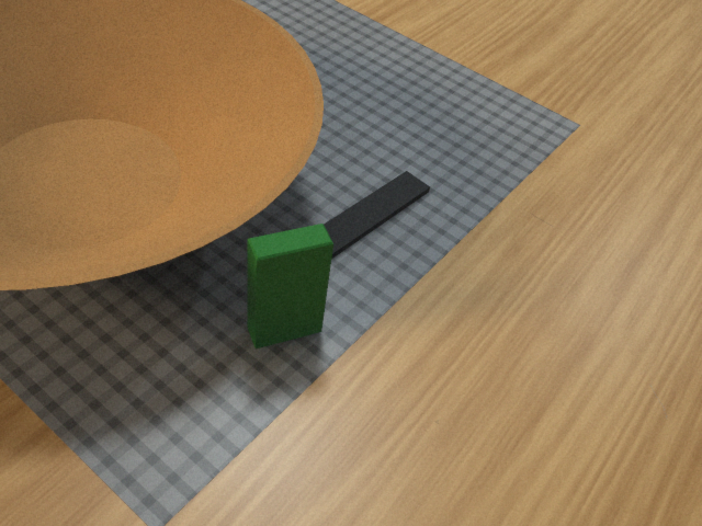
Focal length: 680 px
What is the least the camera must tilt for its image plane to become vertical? 48 deg
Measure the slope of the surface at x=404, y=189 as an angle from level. 0 deg
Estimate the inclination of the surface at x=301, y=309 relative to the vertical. 0 deg
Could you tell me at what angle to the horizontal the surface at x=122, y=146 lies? 0 deg
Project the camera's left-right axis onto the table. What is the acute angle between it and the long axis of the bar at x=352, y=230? 46 deg
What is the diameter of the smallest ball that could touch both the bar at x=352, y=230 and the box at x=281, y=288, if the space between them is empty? 3.7 cm
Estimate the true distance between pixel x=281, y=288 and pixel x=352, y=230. 8.8 cm
